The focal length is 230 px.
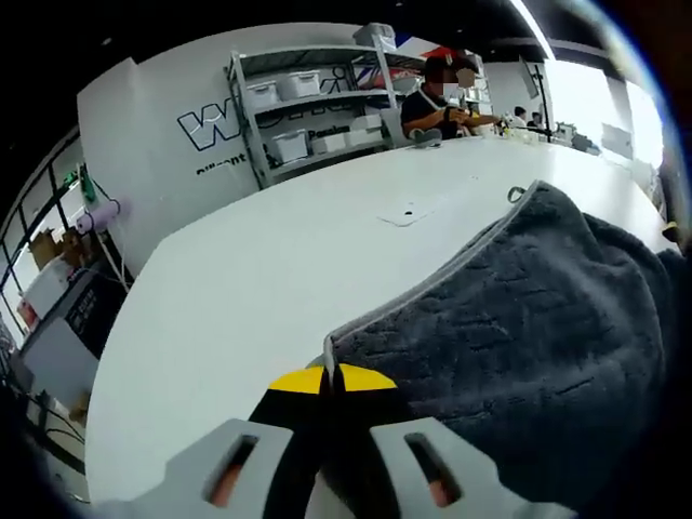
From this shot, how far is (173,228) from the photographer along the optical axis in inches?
75.44

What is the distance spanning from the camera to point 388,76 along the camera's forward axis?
2.06 meters

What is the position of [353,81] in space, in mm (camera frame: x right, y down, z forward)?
(170, -2703, 2637)

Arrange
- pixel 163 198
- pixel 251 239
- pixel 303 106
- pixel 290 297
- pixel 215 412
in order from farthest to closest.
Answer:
pixel 303 106 → pixel 163 198 → pixel 251 239 → pixel 290 297 → pixel 215 412

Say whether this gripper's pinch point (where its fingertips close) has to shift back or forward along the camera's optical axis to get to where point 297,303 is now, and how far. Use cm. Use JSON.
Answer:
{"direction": "forward", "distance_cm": 7.4}

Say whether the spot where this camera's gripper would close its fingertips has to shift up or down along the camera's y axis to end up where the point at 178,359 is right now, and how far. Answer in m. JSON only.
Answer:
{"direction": "down", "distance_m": 0.041}

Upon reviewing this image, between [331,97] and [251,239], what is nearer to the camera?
[251,239]

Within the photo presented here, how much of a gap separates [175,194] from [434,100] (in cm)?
247.5

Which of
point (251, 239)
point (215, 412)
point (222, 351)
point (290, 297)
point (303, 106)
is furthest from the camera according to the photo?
point (303, 106)

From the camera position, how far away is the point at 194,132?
5.947ft

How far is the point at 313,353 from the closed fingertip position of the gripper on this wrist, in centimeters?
3.2

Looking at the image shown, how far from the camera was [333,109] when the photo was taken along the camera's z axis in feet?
8.69

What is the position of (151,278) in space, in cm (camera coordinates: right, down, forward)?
(-39.5, 3.4, 35.4)

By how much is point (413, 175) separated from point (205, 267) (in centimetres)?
45.7

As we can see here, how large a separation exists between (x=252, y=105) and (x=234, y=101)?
2.078 ft

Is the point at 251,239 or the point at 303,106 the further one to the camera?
the point at 303,106

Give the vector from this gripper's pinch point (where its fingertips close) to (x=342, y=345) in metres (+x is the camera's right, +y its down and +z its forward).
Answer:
(0.003, 0.000, 0.008)

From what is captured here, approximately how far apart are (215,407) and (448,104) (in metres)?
1.74

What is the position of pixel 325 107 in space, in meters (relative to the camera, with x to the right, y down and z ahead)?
(-0.212, -2.086, 2.574)

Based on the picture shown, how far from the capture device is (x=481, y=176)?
0.40 metres

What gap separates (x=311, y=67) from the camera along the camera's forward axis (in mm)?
2213

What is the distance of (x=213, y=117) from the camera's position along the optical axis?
6.146 feet

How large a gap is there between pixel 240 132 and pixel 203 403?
108.78 inches

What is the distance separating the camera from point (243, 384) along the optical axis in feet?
0.44

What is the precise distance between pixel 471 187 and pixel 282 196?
0.46 metres

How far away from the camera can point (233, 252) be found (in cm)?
33.5

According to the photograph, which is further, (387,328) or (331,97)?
(331,97)
